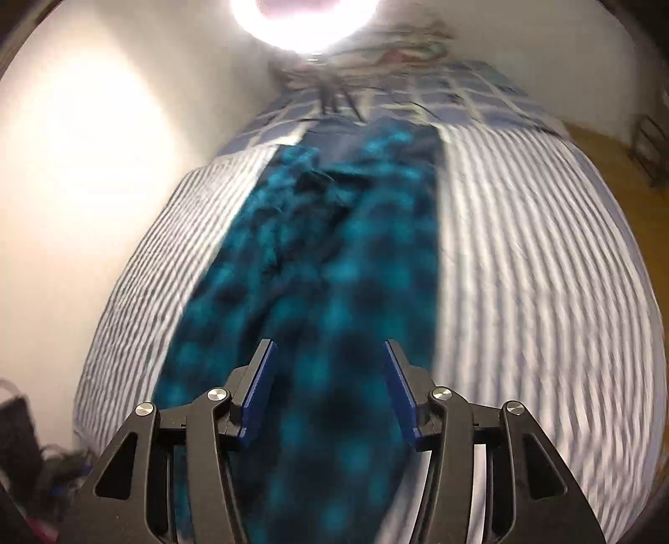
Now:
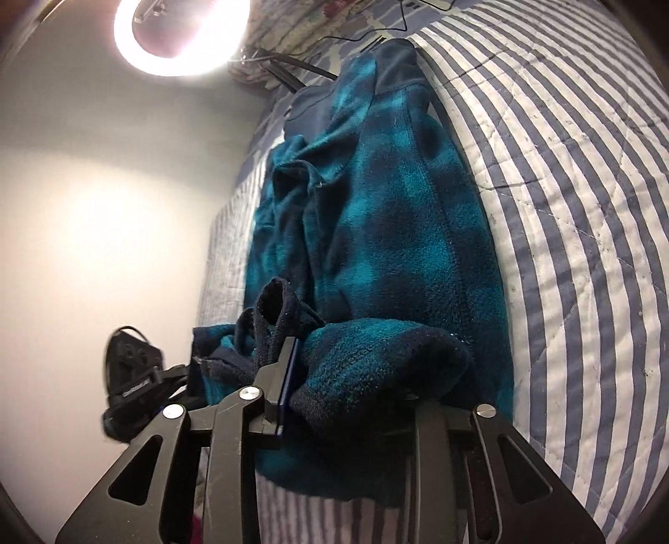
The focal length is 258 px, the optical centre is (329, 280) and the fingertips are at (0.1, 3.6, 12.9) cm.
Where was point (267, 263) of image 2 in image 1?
[267, 236]
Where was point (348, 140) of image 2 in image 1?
[366, 180]
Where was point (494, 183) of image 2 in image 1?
[451, 251]
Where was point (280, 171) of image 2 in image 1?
[308, 175]
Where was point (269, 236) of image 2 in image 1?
[271, 216]
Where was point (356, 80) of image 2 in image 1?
[390, 140]
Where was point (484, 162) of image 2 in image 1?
[449, 236]
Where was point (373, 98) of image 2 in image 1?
[398, 162]
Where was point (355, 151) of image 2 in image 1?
[369, 191]
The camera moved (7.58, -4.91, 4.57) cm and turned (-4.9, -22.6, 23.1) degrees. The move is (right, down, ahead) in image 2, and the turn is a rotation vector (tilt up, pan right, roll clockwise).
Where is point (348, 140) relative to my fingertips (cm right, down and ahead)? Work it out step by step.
In image 1: (366, 180)
Lens distortion: significant, but it mostly cancels in the depth
Without the rotation = (366, 180) rotated by (4.9, 22.6, -23.1) degrees = (426, 111)
Parallax in x = 426 - 348 = 78 px
Pixels from centre = 426 - 329 = 97 px
Depth = (focal length × move right - pixels from centre × move ahead) / parallax = (258 × 7.58 - 97 × 4.57) / 78 = (1955.64 - 443.29) / 78 = 1512.35 / 78 = 19.4 cm
Right of the camera ≈ 1.6 cm
Down from the camera ≈ -11.7 cm
Offset = (right, down, depth) - fingertips = (1.6, -11.7, 19.4) - (0.1, 3.6, 12.9) = (1.5, -15.3, 6.5) cm
If I closed now, would that point be between the fingertips? no
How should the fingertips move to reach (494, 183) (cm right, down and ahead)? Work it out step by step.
In image 1: (451, 251)
Lens distortion: too large to triangulate
Estimated depth ≈ 11.9 cm
Right of the camera ≈ 9.6 cm
Down from the camera ≈ -5.6 cm
Offset = (right, down, depth) - fingertips = (9.6, -5.6, 11.9) - (0.1, 3.6, 12.9) = (9.5, -9.2, -1.0) cm
If I closed now, would that point be between the fingertips? no
